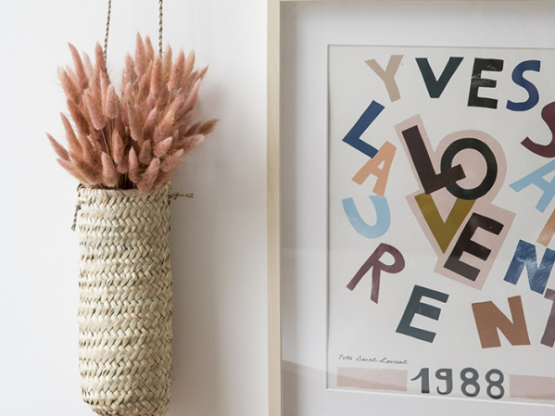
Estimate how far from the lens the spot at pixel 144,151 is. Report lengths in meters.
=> 1.045 meters
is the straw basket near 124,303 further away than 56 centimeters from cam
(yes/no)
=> yes
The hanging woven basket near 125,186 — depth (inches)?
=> 42.5 inches
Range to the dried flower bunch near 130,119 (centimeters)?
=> 103.8 centimeters
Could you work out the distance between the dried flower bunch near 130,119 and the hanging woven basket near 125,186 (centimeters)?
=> 8.5 centimeters
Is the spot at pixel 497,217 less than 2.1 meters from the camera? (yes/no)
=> yes
